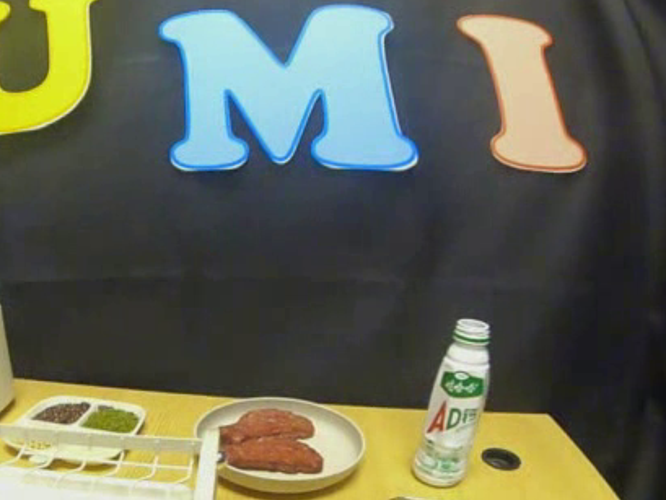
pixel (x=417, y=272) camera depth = 79.0 cm
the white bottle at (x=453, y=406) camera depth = 53.7 cm
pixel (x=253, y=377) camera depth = 77.8 cm
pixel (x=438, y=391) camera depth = 55.3 cm
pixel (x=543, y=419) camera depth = 77.0 cm
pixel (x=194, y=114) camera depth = 76.3 cm
